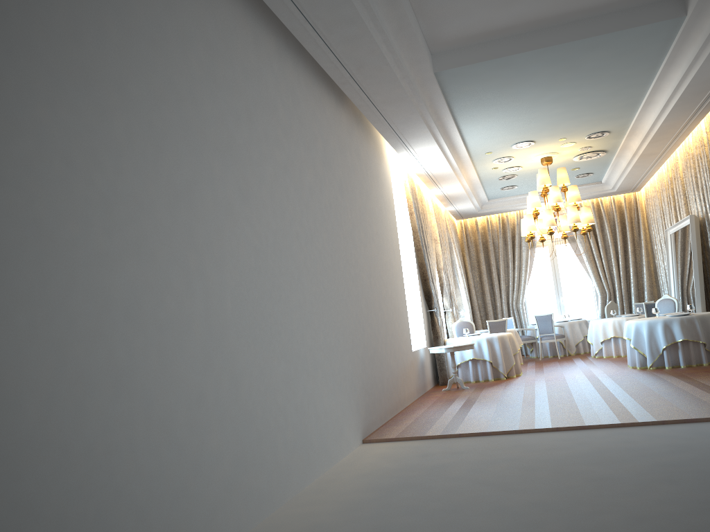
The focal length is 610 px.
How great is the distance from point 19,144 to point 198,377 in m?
1.73

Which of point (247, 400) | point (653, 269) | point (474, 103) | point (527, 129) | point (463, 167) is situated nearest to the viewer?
point (247, 400)

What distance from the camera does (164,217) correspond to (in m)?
3.69

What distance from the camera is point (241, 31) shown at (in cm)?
520

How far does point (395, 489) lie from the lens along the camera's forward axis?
15.7ft

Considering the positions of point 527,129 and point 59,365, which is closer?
point 59,365

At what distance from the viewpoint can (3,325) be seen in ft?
8.09

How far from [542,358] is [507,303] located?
2.46 meters

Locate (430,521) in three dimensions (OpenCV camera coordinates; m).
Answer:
(0.48, 1.63, 3.92)

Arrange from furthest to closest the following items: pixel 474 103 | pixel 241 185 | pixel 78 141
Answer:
pixel 474 103, pixel 241 185, pixel 78 141

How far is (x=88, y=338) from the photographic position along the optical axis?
2920mm

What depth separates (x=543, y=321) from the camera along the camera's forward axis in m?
14.9

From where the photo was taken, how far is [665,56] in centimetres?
808

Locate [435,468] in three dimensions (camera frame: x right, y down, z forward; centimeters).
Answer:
(70, 175, 530)

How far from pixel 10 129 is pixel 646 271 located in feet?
54.2

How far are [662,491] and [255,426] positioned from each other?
109 inches

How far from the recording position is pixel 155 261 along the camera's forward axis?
354cm

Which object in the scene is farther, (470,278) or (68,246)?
(470,278)

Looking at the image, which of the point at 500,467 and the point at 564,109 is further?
the point at 564,109

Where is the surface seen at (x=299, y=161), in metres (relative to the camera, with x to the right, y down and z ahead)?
(-0.55, -1.05, 6.16)

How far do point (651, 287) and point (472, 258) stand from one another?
4785 mm

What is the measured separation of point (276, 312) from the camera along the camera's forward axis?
5.08 m

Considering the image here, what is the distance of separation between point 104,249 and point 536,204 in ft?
34.2
